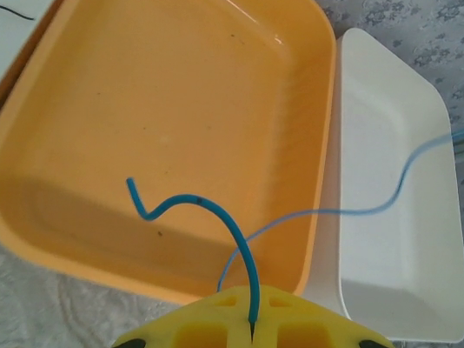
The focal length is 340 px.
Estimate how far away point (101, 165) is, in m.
0.277
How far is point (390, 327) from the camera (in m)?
0.362
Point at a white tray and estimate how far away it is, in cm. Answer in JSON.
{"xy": [400, 283], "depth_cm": 48.5}
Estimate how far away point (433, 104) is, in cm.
53.3
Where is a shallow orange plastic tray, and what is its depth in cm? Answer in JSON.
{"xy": [183, 80], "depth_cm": 34.3}
